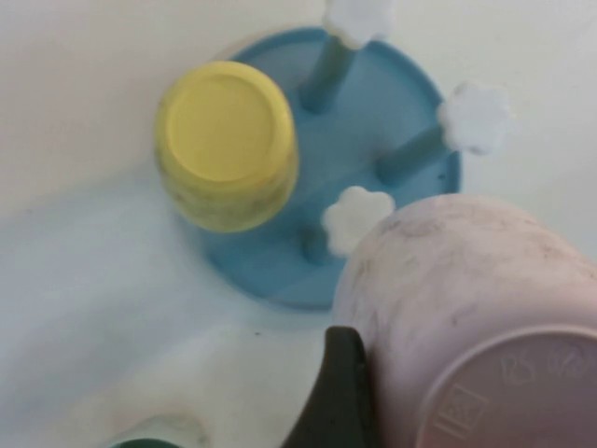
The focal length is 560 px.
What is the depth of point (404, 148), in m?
0.32
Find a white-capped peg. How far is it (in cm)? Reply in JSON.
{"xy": [358, 217], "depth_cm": 23.0}
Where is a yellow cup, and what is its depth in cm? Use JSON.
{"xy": [226, 141], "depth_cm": 22.2}
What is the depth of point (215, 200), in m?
0.23
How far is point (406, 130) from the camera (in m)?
0.39
